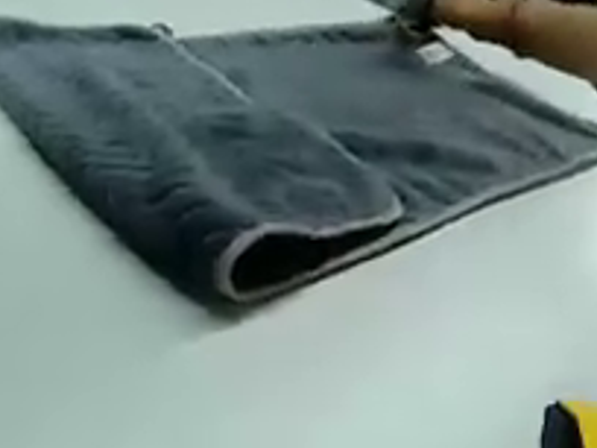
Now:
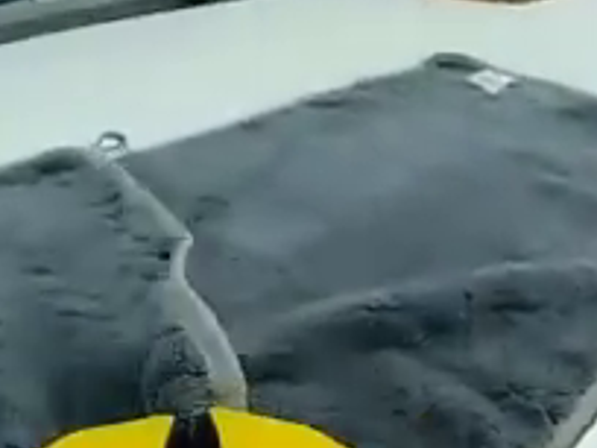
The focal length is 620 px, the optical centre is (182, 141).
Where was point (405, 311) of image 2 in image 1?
[365, 140]
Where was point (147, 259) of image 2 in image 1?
[212, 90]
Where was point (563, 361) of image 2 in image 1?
[451, 183]
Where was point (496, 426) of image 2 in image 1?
[414, 193]
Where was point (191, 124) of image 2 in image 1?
[215, 32]
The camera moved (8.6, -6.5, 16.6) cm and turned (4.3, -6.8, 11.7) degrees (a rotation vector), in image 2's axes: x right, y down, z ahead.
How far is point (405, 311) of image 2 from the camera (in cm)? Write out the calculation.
Same point in image 1: (365, 140)
Lens distortion: too large to triangulate
Depth by eye ~ 22.1 cm
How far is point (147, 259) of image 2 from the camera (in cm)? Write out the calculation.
Same point in image 1: (212, 90)
Lens distortion: small
With the camera's turn undone = (212, 90) rotated by (-4.3, 6.8, -11.7) degrees = (279, 123)
Shift in y = 123 - 259 = -136 px
Pixels from centre = 123 - 141 = -18 px
Depth = (focal length * move down - pixels from centre * move ahead) / shift = (620 * (-6.5) - (-18) * 16.6) / (-136) = (-4030 - (-298.8)) / (-136) = -3731.2 / (-136) = 27.4 cm
